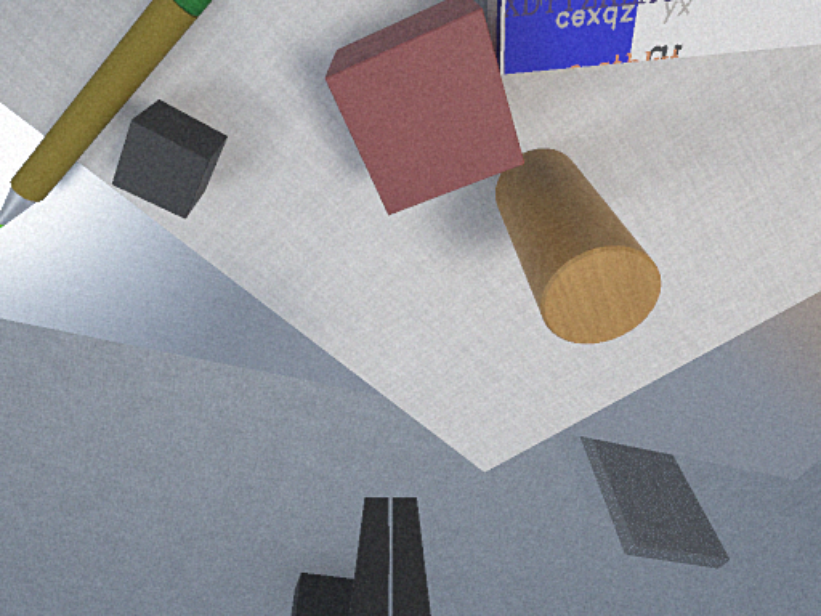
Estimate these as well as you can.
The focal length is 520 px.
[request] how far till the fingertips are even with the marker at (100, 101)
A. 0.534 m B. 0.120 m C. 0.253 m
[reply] B
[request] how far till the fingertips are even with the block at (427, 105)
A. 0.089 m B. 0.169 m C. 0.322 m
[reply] A
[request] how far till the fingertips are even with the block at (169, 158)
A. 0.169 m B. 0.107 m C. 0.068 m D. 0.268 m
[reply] B
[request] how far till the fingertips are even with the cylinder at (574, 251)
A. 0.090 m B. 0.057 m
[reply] B
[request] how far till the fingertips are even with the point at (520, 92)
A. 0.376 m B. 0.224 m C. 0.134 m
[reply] C
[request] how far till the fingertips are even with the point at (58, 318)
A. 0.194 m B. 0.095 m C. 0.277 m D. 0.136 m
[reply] D
